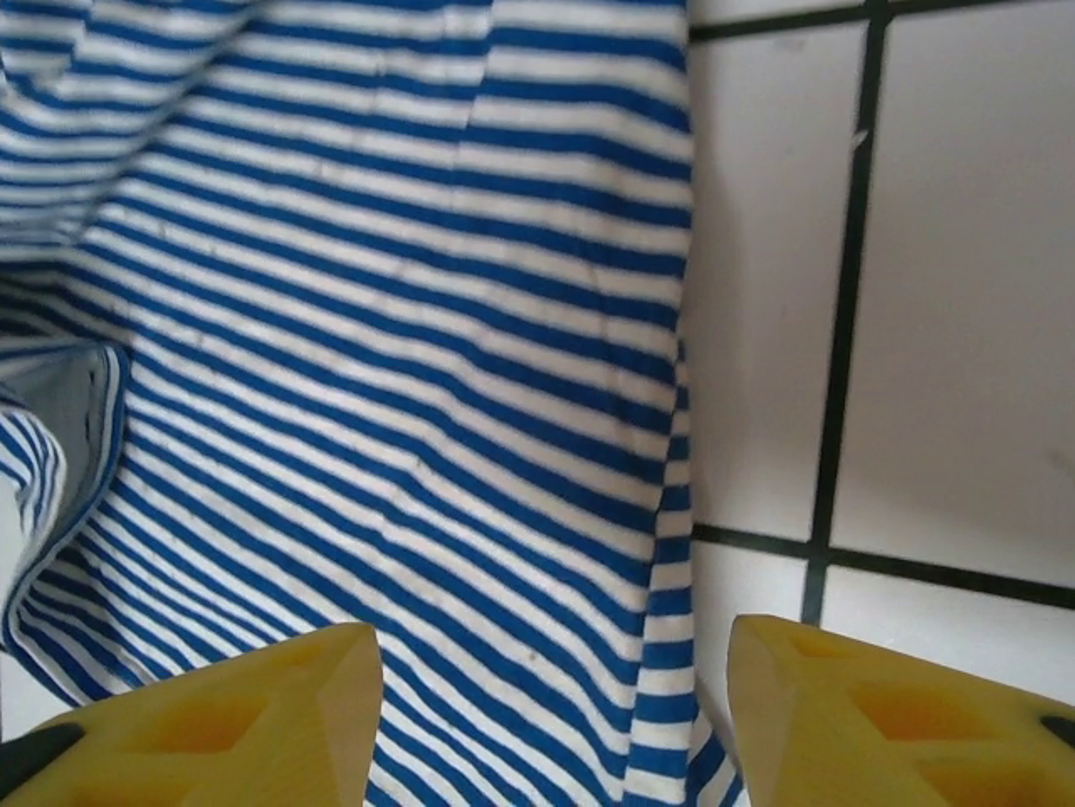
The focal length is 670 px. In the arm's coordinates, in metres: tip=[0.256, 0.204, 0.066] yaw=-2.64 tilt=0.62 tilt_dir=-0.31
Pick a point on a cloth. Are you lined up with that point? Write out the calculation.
Cloth: pixel (375, 236)
Where the gripper would land if lowered straight down: (660, 565)
Error right in the picture ≈ -0.072 m
Error up in the picture ≈ 0.077 m
Picture right, in the arm's axes = (cos(yaw), sin(yaw)) = (cos(-2.64), sin(-2.64)) = (-0.877, -0.481)
Picture up, in the arm's axes = (-sin(yaw), cos(yaw)) = (0.481, -0.877)
Move = error right * picture right + error up * picture up = -0.072 * (-0.877, -0.481) + 0.077 * (0.481, -0.877) = (0.100, -0.033) m
Target = tip + move = (0.256, 0.204) + (0.100, -0.033) = (0.356, 0.171) m
Distance to move = sqrt(0.100^2 + (-0.033)^2) = 0.105 m
Lined up (within 0.02 m)? 0.105 >= 0.02, so no
